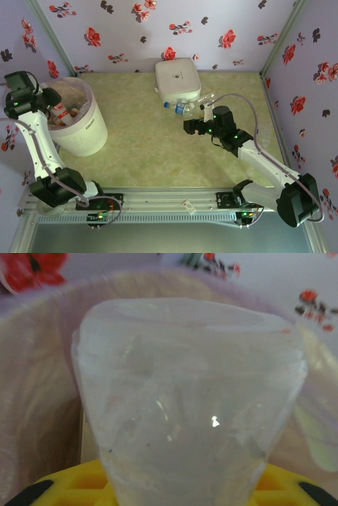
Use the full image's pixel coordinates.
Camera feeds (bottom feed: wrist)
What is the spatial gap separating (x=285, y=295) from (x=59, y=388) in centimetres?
50.8

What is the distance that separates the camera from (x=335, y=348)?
0.507m

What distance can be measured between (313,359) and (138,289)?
0.128 meters

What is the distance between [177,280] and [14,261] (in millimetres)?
138

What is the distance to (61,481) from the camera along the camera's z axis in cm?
6.3

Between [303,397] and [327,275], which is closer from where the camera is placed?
[303,397]

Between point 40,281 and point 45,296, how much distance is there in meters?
0.132

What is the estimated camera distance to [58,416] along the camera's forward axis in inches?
8.86

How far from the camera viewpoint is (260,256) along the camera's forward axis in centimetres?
45.1

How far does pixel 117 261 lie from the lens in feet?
0.961

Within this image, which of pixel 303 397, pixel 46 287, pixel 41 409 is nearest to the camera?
pixel 303 397

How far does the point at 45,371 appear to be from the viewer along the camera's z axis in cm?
14.8

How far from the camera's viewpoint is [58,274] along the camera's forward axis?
8.54 inches

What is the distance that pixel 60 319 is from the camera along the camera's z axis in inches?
4.59

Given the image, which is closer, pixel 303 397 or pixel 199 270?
pixel 303 397

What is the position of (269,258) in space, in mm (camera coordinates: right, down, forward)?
(212, -254, 444)

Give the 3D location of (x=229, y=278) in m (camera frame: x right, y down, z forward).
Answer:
(0.150, -0.254, 0.533)

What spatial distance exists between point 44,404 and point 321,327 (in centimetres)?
57.0

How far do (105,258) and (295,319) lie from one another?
1.498 ft

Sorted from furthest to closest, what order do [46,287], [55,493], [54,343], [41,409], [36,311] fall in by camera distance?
[46,287], [41,409], [54,343], [36,311], [55,493]

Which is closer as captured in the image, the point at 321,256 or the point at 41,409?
the point at 41,409

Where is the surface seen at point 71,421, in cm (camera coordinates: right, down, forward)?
(-11.1, 4.8, 24.7)

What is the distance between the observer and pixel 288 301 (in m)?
0.490
